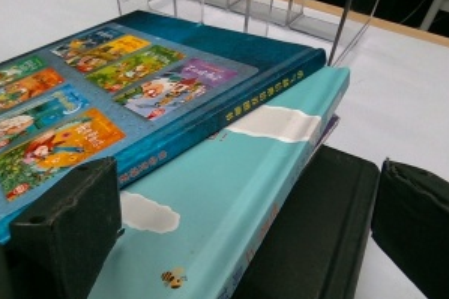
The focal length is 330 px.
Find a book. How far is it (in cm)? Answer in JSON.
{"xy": [200, 209], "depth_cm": 10.9}
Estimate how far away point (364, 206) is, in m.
0.163
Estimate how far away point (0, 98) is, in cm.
19.4
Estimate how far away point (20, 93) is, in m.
0.192
